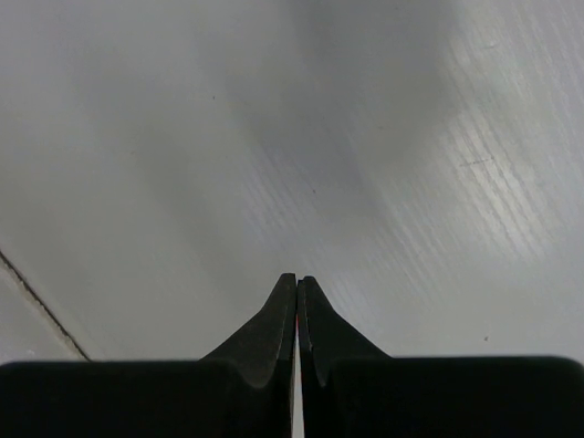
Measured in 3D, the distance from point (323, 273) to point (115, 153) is 12.6 centimetres.
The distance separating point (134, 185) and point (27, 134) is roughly 6.6 centimetres.
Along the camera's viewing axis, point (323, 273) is 22.8 centimetres out.
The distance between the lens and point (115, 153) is 23.0 centimetres.
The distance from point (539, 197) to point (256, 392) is 18.7 centimetres.
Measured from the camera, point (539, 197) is 19.0 centimetres away.
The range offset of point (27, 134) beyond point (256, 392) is 19.4 centimetres.
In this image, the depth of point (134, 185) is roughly 23.4 centimetres.
